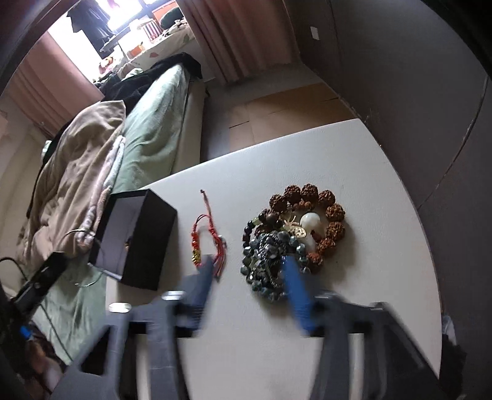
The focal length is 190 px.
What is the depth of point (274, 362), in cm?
13.3
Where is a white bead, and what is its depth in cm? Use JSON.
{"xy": [310, 221], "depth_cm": 16.3}
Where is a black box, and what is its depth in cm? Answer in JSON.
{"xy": [122, 230], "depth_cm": 25.7}
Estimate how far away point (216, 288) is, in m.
0.186
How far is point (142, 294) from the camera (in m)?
0.209
